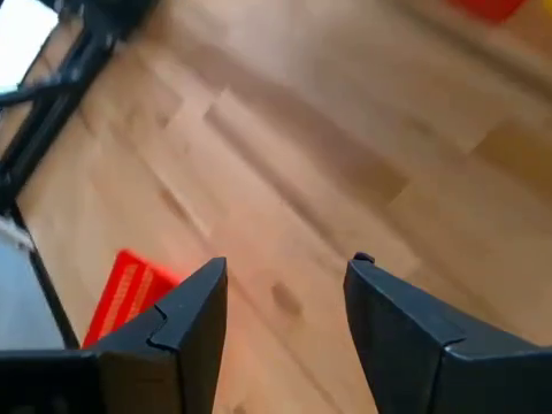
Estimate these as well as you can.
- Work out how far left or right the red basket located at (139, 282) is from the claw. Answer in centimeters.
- Left: 12.7 centimeters
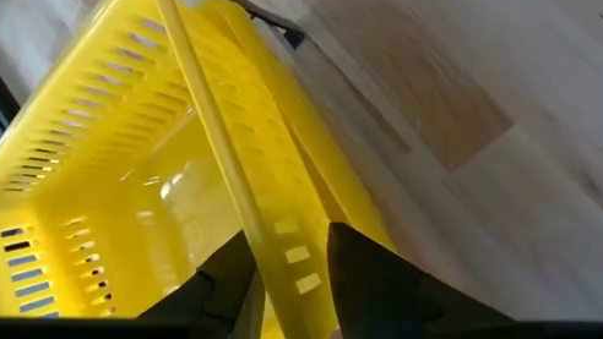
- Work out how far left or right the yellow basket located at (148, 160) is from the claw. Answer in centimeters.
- Left: 8.1 centimeters
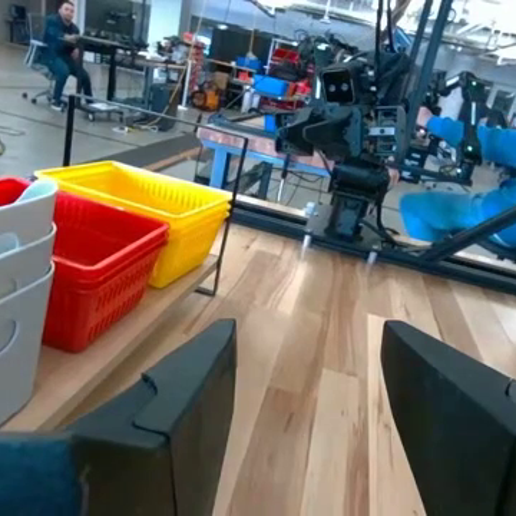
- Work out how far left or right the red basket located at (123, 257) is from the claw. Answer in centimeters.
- Left: 12.0 centimeters
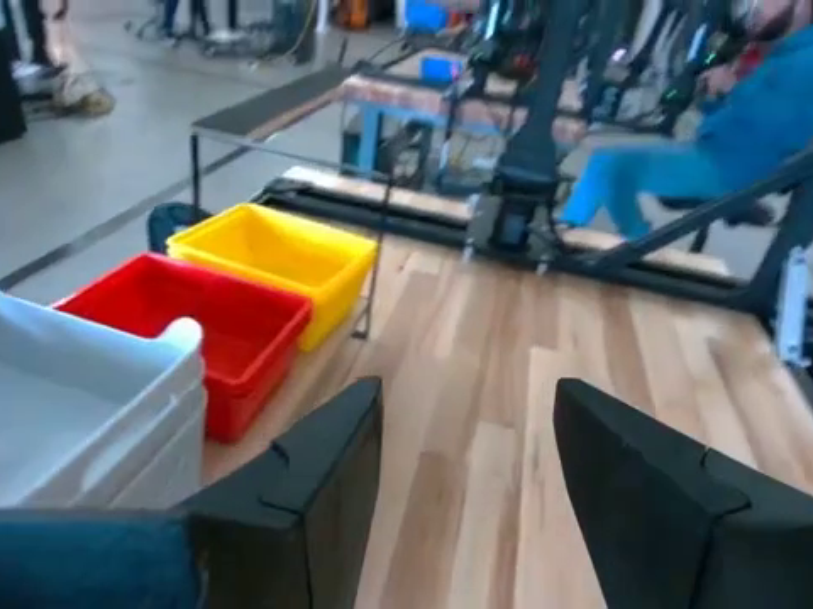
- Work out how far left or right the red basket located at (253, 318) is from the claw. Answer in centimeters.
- Left: 16.0 centimeters
